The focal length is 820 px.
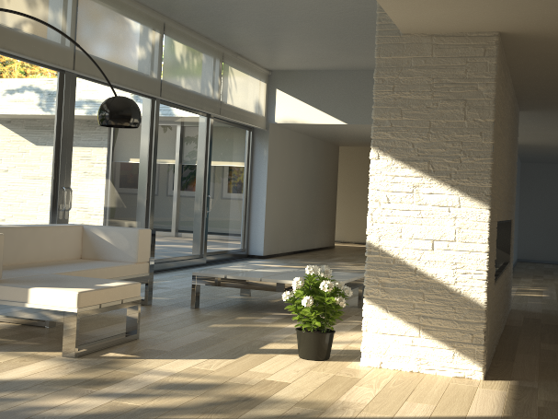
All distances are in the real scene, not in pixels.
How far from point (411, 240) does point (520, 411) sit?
1170mm

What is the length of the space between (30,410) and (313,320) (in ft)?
6.37

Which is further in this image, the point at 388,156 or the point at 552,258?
the point at 552,258

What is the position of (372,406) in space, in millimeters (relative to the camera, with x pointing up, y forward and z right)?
(-921, 3884, 438)

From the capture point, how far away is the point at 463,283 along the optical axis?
4.67 metres

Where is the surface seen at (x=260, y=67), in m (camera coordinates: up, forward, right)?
(2.22, 12.70, -0.29)

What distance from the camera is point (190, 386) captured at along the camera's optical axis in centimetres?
407

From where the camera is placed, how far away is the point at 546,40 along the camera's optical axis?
4.81 m

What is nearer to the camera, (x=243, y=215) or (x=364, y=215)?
(x=243, y=215)

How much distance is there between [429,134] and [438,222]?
0.50 meters

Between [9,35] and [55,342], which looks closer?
[55,342]

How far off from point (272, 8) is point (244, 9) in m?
0.33

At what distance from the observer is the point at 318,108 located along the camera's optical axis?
12.9m

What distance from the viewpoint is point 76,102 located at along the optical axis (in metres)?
7.93

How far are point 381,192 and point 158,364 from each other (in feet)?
5.31

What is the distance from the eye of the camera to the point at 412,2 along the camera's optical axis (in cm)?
403

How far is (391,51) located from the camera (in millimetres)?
4796

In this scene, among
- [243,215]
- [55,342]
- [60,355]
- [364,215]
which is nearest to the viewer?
[60,355]

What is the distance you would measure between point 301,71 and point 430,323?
879cm

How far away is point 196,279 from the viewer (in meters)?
6.86

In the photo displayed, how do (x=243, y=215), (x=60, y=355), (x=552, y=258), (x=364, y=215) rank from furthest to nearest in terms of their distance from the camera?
(x=364, y=215)
(x=552, y=258)
(x=243, y=215)
(x=60, y=355)

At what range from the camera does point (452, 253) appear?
15.4 ft

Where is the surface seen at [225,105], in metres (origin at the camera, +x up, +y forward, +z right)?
(1.47, 11.48, -0.76)
